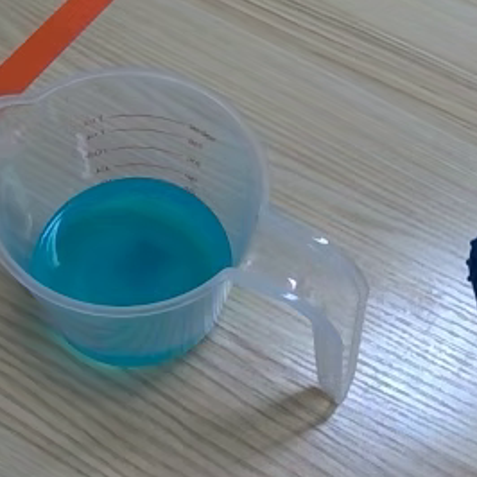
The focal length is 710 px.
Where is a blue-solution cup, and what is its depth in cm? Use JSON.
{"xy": [99, 156], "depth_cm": 27.2}
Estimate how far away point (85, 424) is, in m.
0.272
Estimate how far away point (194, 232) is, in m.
0.292
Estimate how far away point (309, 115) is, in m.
0.359
